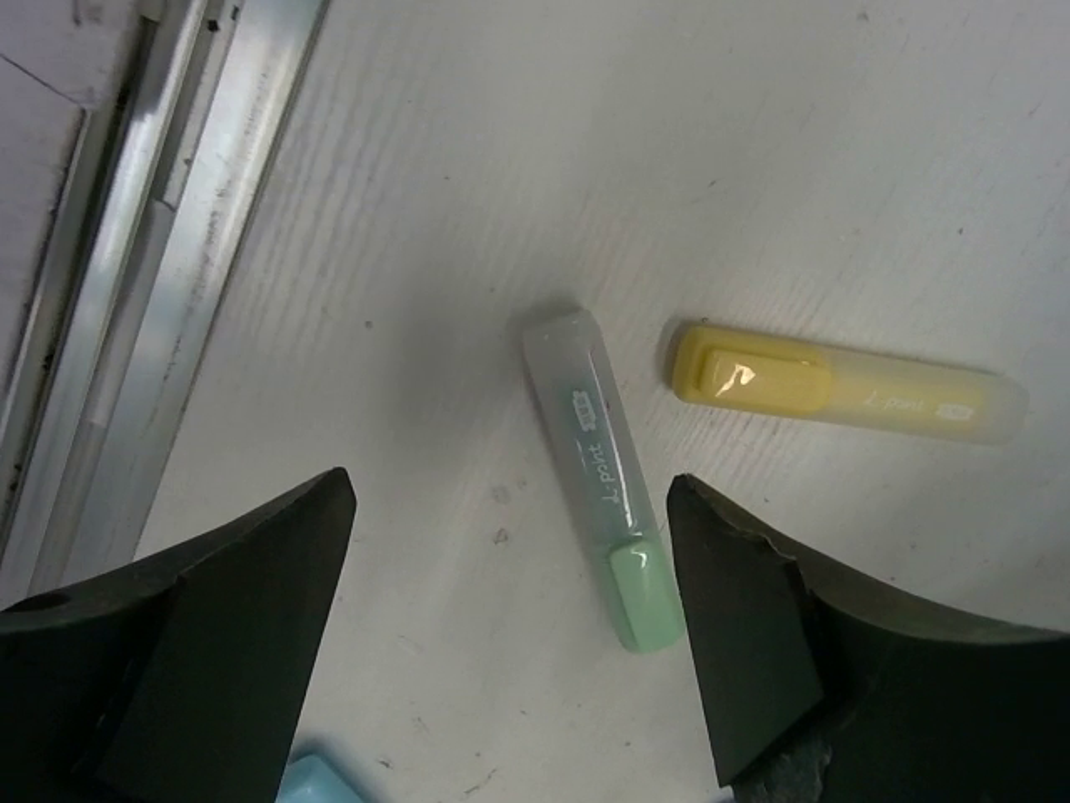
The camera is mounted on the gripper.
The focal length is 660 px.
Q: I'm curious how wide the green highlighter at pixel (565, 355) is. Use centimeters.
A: 2.4 cm
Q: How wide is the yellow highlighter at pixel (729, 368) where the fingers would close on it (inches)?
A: 0.9 in
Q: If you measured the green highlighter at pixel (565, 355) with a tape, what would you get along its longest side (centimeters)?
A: 11.5 cm
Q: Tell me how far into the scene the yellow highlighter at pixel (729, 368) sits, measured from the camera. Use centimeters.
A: 19.1 cm
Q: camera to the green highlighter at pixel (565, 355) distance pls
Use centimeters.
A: 19.6 cm
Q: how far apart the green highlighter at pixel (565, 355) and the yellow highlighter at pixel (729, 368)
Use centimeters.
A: 4.8 cm
